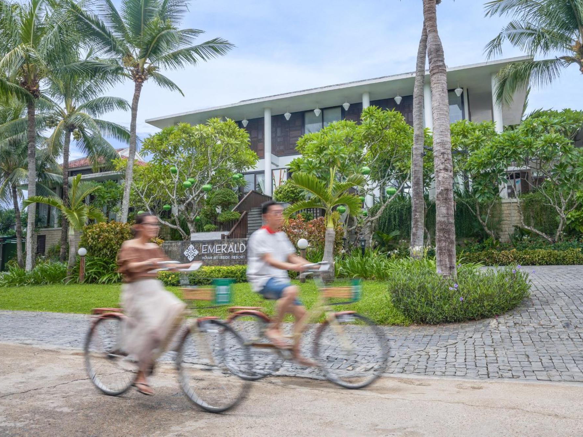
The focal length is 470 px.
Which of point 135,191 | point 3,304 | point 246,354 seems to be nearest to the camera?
point 246,354

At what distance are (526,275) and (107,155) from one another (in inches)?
929

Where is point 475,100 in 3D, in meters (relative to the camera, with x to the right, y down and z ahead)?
(9.76, -6.27, 25.34)

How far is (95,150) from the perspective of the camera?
84.5ft

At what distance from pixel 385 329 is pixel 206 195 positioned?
16584mm

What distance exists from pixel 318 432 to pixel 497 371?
9.16 ft

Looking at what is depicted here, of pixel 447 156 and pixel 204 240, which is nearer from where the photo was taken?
pixel 447 156

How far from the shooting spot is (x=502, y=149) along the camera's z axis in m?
16.9

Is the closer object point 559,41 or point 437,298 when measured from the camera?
point 437,298

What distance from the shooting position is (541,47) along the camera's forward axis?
16992mm

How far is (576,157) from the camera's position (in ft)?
54.2

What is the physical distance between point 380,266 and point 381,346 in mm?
8442

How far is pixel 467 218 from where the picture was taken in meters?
19.3

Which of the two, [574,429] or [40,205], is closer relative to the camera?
[574,429]

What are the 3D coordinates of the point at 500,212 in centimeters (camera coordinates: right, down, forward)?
(848, -23, 1938)

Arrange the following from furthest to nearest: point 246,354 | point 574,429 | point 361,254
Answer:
1. point 361,254
2. point 246,354
3. point 574,429

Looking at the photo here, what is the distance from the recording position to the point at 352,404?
4068 millimetres

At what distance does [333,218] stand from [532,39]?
35.2 ft

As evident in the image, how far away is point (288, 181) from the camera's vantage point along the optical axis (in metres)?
20.6

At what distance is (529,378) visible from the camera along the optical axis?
195 inches

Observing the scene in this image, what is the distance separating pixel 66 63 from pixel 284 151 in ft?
40.8

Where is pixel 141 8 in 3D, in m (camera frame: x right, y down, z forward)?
(-5.58, -7.82, 17.57)

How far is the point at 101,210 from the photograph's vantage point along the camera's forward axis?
91.1ft
